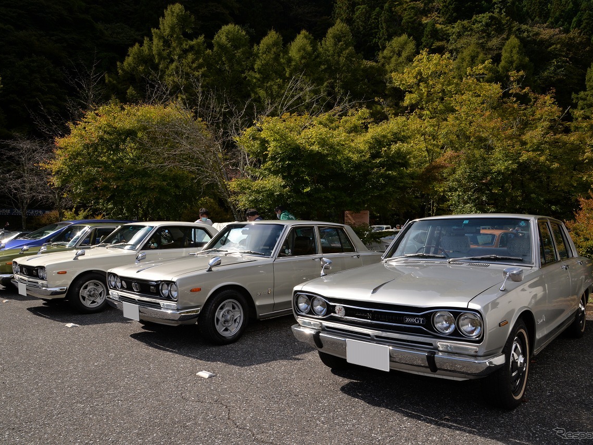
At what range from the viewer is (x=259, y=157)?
1270cm

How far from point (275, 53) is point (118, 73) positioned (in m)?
12.6

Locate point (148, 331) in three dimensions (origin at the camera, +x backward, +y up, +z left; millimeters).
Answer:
(-5797, -1541, 2110)

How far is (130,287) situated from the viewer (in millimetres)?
5366

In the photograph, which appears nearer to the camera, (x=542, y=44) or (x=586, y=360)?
(x=586, y=360)

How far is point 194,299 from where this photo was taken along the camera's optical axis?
15.8 feet

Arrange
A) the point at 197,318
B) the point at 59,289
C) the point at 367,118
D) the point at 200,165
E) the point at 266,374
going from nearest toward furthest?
the point at 266,374 < the point at 197,318 < the point at 59,289 < the point at 200,165 < the point at 367,118

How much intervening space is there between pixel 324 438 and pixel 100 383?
90.0 inches

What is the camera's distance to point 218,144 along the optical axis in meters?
15.5

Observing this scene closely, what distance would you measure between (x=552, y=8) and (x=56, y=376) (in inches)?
2659

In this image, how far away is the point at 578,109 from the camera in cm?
3482

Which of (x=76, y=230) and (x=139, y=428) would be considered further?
(x=76, y=230)

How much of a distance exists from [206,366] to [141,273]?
5.22 feet

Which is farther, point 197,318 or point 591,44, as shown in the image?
point 591,44

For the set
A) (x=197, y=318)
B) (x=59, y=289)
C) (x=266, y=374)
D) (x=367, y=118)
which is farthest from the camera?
(x=367, y=118)

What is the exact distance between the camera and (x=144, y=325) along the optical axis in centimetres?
606

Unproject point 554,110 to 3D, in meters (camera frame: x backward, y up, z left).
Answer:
(-21.34, 5.73, -13.18)

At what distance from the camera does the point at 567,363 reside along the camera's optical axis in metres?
4.41

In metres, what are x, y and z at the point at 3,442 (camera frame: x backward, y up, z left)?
(-2.86, -1.55, 2.07)

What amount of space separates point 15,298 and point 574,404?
370 inches

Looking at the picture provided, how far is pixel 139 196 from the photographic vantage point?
14889 mm

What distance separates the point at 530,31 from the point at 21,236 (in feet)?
154

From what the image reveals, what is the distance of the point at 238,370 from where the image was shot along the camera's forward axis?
4.24 metres
